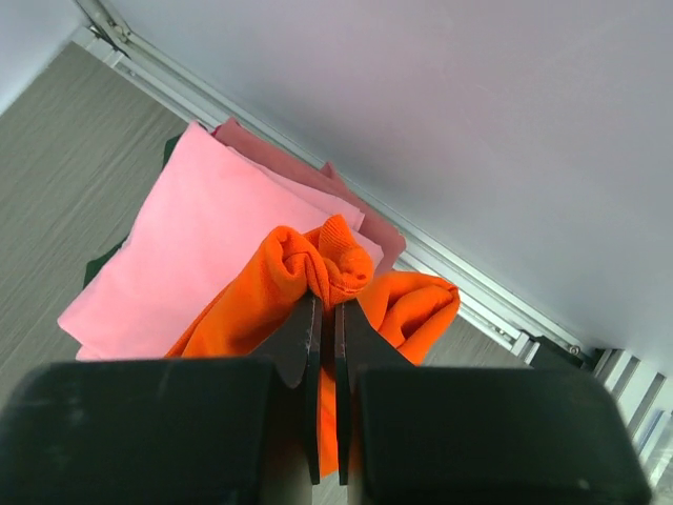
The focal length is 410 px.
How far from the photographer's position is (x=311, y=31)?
270 millimetres

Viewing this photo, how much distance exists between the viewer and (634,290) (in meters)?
0.311

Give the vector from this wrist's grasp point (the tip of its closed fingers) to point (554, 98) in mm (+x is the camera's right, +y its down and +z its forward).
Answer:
(107, -92, 47)

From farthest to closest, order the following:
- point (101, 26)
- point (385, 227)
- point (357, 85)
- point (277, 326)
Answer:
point (101, 26) > point (385, 227) > point (357, 85) > point (277, 326)

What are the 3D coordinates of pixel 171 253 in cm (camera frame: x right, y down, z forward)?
(-14.3, 0.1, 35.4)

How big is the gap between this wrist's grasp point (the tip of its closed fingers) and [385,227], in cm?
22.8

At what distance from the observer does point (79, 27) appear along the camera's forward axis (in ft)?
1.658

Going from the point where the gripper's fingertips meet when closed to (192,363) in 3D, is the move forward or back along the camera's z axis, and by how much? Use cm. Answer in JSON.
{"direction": "back", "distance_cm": 11.4}

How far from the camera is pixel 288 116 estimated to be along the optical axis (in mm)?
428

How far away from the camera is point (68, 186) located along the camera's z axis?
46.0 centimetres

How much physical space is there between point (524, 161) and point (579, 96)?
7.0cm

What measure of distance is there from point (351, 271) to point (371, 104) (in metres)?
0.212

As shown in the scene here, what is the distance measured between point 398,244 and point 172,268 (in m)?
0.198

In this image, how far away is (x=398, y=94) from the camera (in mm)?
274

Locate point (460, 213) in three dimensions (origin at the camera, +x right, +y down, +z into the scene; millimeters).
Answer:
(112, -36, 377)

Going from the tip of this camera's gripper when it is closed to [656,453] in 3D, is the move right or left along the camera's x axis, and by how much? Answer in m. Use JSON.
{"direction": "right", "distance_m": 0.026}

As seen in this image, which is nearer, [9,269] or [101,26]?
[9,269]

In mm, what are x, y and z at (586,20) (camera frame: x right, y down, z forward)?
(95, -88, 156)

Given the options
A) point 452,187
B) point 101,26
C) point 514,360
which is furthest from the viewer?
point 101,26

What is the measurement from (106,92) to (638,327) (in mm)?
608

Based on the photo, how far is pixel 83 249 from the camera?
448 mm

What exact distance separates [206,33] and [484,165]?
27.6 centimetres

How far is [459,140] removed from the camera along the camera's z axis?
278 millimetres

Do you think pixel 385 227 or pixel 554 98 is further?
pixel 385 227

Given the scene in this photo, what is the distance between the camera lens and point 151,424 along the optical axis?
32 mm

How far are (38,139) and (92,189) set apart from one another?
0.092m

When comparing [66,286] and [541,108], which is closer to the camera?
[541,108]
